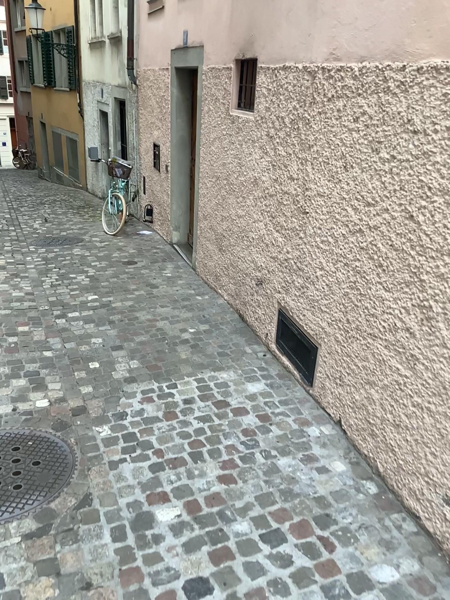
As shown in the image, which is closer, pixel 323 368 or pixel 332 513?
pixel 332 513

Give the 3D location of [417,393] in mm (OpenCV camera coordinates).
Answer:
(803, 417, 2068)

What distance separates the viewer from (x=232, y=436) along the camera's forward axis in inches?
105

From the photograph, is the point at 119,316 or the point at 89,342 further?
the point at 119,316

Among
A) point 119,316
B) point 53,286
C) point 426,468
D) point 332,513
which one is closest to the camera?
point 426,468

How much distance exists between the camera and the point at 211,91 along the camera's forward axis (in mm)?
4387

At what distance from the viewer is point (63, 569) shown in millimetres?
1804

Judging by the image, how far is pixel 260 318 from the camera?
3.78 m

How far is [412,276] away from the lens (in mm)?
2053

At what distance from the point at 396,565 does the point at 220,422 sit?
1153 millimetres

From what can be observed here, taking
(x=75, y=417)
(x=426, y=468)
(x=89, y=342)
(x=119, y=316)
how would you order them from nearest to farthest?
1. (x=426, y=468)
2. (x=75, y=417)
3. (x=89, y=342)
4. (x=119, y=316)

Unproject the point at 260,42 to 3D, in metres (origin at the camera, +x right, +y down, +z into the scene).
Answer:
(0.25, -1.76, 3.48)

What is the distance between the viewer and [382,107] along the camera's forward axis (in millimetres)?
2191

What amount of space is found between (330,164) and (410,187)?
0.71 meters

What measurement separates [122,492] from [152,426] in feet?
1.74

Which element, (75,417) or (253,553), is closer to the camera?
(253,553)

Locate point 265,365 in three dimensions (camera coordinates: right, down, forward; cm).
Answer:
(28, 50, 344)

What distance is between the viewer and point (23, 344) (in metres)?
3.65

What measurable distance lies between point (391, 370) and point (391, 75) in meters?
1.28

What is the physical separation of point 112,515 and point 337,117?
2170 mm

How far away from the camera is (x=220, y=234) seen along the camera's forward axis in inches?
181

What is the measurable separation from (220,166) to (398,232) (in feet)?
8.46

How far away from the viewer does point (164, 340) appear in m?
3.81
